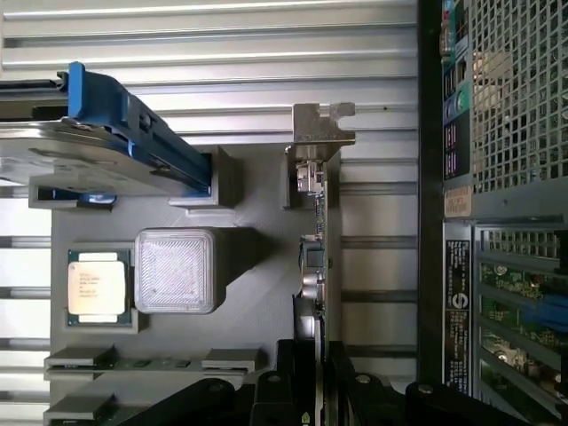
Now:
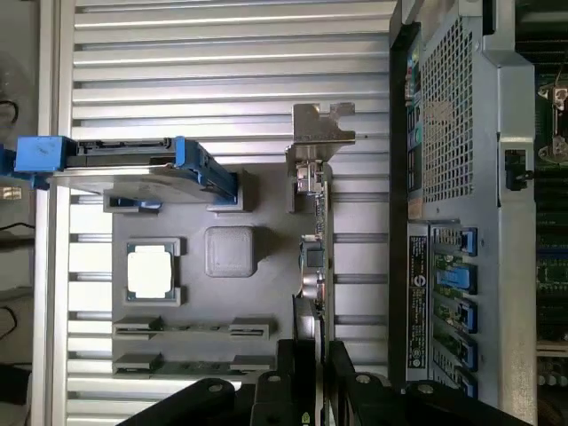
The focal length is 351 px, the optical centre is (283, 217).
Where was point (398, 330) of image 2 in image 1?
[430, 368]
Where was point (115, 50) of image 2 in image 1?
out of view
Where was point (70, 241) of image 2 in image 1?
[2, 246]
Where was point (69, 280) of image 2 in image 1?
[1, 296]
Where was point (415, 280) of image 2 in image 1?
[454, 300]
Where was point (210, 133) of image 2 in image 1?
[183, 106]
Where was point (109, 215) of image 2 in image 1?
[48, 212]
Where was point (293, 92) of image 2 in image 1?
[289, 51]
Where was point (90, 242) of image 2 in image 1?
[26, 248]
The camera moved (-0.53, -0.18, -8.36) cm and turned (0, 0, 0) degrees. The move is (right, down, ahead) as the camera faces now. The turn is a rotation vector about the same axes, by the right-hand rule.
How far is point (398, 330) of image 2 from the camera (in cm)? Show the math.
Match in image 1: (430, 368)
Lens distortion: small
Without the rotation = (430, 368) rotated by (0, 0, 0) degrees = (430, 368)
Parallax in y = 368 - 330 = 38 px
Pixels from centre = 368 - 217 = 151 px
Depth = (focal length * move down - pixels from centre * move ahead) / parallax = (351 * (-0.18) - 151 * (-8.36)) / 38 = (-63.18 - (-1262.36)) / 38 = 1199.18 / 38 = 31.6 cm
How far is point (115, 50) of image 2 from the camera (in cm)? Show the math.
Match in image 1: out of view, so can't triangulate
Depth by eye ≈ 36.2 cm
